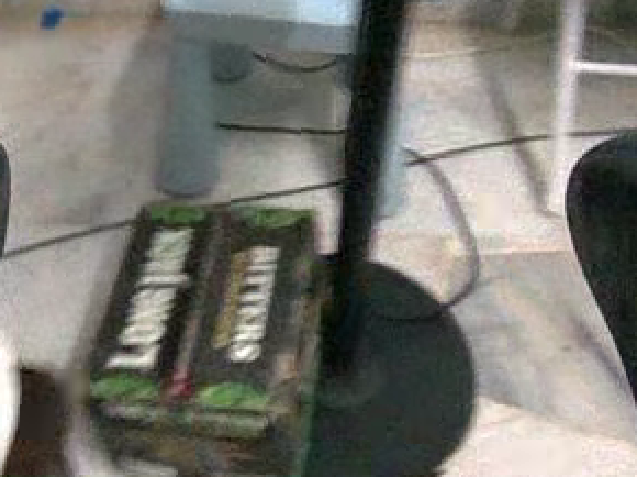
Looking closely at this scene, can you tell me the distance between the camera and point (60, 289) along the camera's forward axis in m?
0.985

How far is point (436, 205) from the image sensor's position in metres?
1.109

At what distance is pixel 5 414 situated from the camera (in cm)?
33.5

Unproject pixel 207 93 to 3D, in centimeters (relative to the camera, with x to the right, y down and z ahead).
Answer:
(-13.1, -16.9, 103.1)

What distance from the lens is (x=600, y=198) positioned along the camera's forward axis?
0.330ft

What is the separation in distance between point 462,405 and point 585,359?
0.500 feet

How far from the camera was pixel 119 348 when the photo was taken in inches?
31.40

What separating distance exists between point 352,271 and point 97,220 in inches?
14.56

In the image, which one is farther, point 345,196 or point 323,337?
point 323,337

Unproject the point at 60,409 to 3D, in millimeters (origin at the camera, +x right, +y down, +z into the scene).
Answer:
(-129, 85, 449)

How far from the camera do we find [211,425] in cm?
76.9

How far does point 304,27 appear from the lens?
0.931 meters

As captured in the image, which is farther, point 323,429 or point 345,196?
point 323,429

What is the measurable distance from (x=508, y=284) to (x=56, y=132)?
1.968 ft

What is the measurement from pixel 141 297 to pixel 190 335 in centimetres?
6.4

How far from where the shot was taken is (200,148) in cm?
106.2

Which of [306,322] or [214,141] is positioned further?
[214,141]

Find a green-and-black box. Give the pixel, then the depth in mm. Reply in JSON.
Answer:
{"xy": [207, 335], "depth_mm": 800}
